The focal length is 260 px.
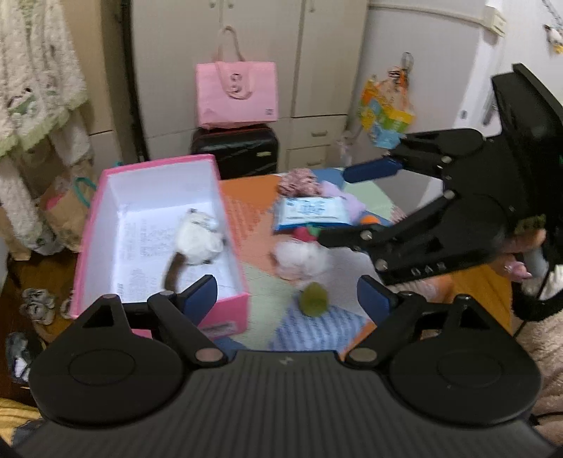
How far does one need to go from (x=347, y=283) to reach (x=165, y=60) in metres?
0.997

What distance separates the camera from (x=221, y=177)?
1030 mm

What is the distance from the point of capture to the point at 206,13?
0.746 metres

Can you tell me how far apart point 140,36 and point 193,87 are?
13.02 inches

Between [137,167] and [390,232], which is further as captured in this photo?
[137,167]

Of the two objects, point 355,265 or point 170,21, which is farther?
point 170,21

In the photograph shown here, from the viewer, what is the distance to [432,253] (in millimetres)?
124

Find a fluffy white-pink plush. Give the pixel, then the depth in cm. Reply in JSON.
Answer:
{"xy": [302, 260], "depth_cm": 37.7}

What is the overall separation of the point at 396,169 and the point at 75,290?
1.164 ft

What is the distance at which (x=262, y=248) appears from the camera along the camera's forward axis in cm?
44.3

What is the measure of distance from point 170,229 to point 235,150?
0.607 m

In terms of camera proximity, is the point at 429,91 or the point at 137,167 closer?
the point at 137,167

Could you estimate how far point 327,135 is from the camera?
139.9 cm

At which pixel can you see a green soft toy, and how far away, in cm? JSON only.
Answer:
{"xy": [313, 299], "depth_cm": 35.2}

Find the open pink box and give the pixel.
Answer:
[233,278]

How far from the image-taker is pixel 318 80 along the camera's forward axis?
1141mm

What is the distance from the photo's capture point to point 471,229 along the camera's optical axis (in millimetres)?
117

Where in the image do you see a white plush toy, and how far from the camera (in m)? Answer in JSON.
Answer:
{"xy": [198, 242], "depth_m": 0.362}

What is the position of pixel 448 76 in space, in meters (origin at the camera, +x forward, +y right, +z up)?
(0.699, 0.586, 0.499)

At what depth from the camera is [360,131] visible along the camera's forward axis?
129.8cm

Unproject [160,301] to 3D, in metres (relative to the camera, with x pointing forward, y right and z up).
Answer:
(0.091, -0.048, -0.033)
